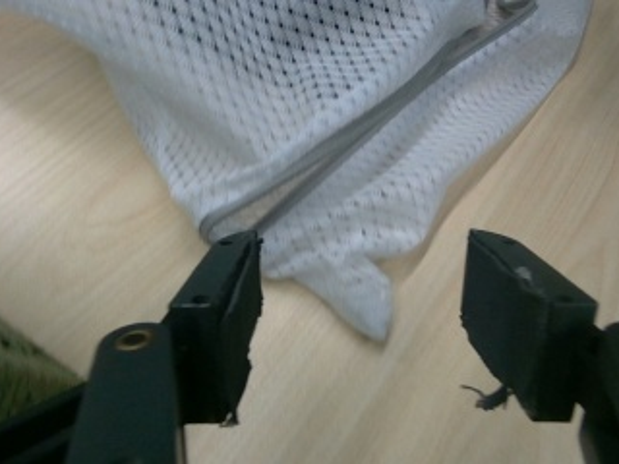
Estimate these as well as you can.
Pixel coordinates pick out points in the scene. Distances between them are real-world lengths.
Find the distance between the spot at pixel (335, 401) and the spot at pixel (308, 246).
around 2.4in
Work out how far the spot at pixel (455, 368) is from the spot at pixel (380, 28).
around 5.6in
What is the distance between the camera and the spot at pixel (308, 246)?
around 6.9in
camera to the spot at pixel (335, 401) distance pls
around 6.2in
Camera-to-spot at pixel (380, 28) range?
around 6.8in
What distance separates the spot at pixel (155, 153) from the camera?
around 8.4in
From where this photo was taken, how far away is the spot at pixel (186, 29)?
around 6.7in
